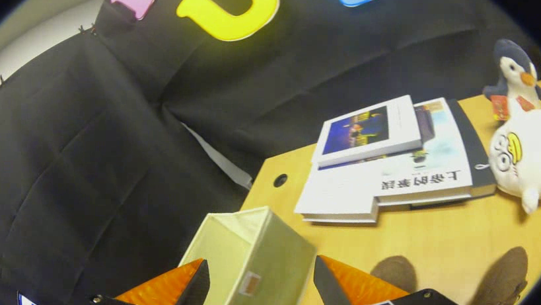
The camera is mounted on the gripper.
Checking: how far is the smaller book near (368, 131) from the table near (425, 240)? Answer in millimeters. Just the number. 260
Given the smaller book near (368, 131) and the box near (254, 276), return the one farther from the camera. smaller book
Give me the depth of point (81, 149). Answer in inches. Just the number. 25.7
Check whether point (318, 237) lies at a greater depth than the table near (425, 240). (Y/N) Y.
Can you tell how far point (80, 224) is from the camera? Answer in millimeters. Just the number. 552
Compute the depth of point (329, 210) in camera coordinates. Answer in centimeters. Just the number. 35.1
